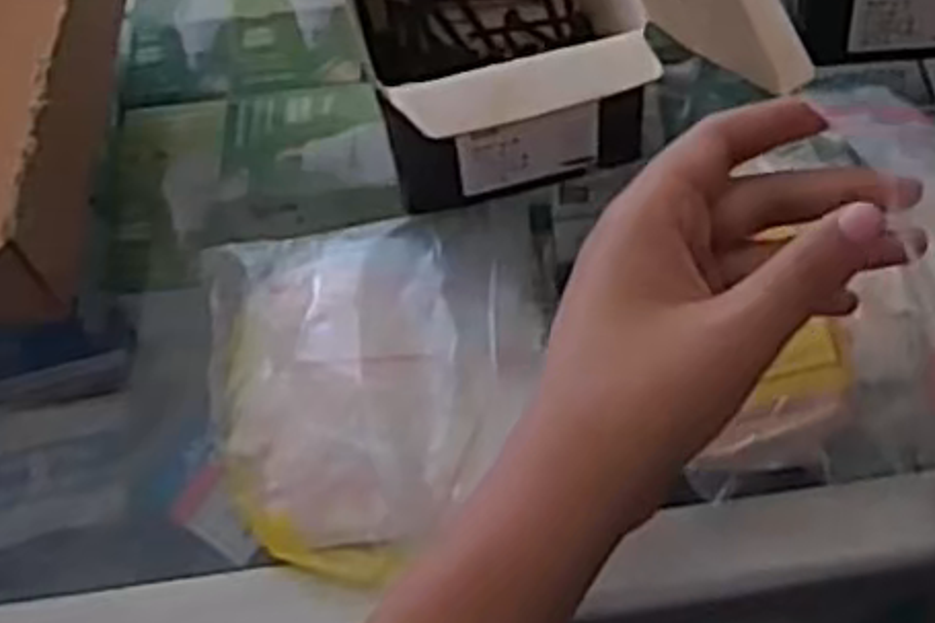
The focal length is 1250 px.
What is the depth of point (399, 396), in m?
0.389
